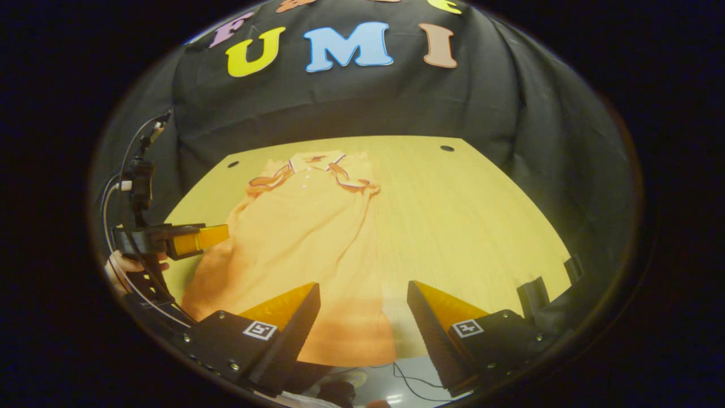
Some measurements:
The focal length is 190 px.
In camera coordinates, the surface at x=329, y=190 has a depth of 38.8 centimeters.
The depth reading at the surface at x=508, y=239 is 25.9 centimeters.
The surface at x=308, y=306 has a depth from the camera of 10.9 centimeters.
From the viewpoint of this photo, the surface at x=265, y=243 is 28.0 centimeters away.
